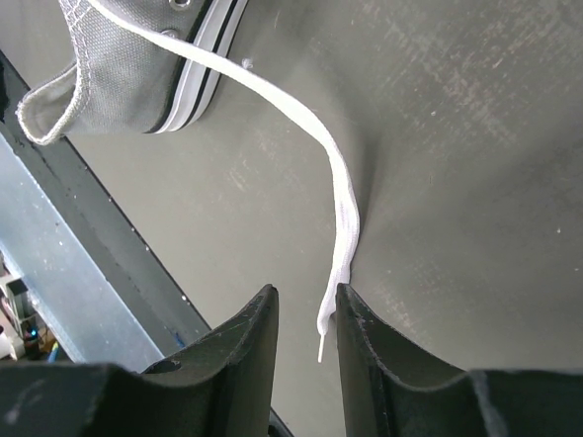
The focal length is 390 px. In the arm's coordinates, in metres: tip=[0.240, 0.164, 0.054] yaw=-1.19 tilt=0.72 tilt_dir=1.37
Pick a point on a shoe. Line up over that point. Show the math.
Shoe: at (124, 83)
Spot straight below the gripper: (367, 245)
Error right in the picture ≈ -0.089 m
Error up in the picture ≈ 0.069 m
Picture right, in the arm's axes = (cos(yaw), sin(yaw)) = (cos(-1.19), sin(-1.19)) = (0.372, -0.928)
Picture up, in the arm's axes = (-sin(yaw), cos(yaw)) = (0.928, 0.372)
Move = error right × picture right + error up × picture up = -0.089 × (0.372, -0.928) + 0.069 × (0.928, 0.372) = (0.031, 0.108) m
Target = tip + move = (0.240, 0.164) + (0.031, 0.108) = (0.271, 0.272) m
Distance to move = √(0.031² + 0.108²) = 0.112 m
Already lined up (within 0.02 m)? 0.112 ≥ 0.02, so no
